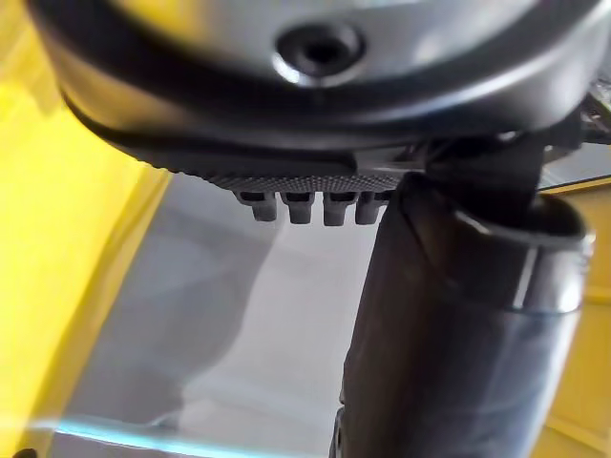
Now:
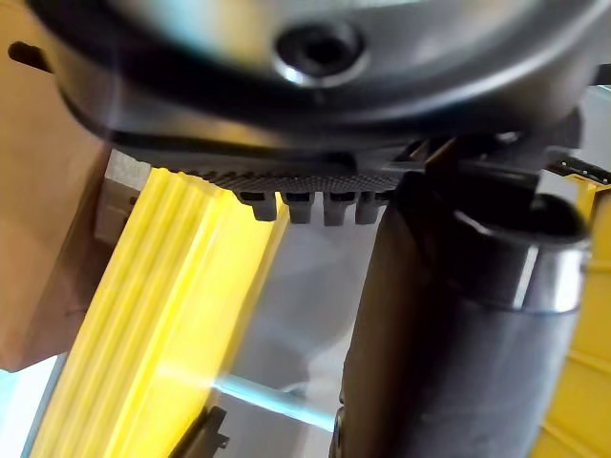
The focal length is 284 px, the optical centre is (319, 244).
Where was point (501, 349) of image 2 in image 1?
moved
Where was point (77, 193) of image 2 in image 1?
out of view
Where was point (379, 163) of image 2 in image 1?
on the gripper
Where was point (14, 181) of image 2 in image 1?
out of view
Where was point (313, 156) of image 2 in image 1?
on the gripper
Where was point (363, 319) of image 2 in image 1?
on the gripper
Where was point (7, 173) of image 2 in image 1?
out of view
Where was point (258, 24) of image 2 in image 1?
moved
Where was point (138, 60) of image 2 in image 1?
on the gripper
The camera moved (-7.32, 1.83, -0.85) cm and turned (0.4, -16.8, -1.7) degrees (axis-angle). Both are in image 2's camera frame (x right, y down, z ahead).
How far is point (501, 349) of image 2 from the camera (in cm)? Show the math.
Match in image 1: it moved, so can't triangulate
Depth: about 4.4 cm
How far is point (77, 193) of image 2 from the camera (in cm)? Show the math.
Match in image 1: out of view, so can't triangulate
Depth: about 38.8 cm
